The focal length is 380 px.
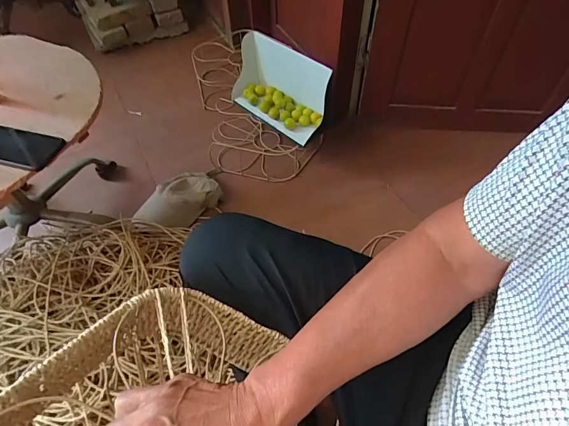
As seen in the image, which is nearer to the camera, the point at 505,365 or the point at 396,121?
the point at 505,365

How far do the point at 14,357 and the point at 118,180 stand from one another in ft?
1.754

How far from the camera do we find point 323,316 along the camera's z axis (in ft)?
1.181

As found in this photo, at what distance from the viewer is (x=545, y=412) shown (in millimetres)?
267

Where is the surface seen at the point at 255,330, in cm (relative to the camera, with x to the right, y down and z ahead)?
(-3.5, 14.3, 45.8)

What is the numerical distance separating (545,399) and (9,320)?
2.798 feet

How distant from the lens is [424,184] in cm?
108.5

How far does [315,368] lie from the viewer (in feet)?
1.064

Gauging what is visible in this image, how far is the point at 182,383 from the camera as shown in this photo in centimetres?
33.7

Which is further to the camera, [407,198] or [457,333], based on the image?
[407,198]

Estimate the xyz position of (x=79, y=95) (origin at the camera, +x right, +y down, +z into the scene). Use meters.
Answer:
(-0.380, -0.217, 0.701)

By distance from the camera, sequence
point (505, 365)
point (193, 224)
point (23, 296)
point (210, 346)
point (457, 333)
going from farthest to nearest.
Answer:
point (193, 224) → point (23, 296) → point (210, 346) → point (457, 333) → point (505, 365)

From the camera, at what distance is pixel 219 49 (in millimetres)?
1248

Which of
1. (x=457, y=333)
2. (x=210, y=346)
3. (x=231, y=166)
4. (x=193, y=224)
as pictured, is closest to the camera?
(x=457, y=333)

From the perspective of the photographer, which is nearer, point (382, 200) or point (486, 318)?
point (486, 318)

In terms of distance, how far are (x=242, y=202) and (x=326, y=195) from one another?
23.4cm

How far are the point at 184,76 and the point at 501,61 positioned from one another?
95.7 centimetres

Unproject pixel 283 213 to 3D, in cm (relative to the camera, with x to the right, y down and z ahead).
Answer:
(-0.3, 0.3, 104.7)

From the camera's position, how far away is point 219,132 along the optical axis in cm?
114.7

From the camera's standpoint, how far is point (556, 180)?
0.266 meters

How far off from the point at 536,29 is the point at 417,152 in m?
0.432

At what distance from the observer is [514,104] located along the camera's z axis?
117.4 centimetres

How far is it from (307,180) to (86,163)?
24.21 inches
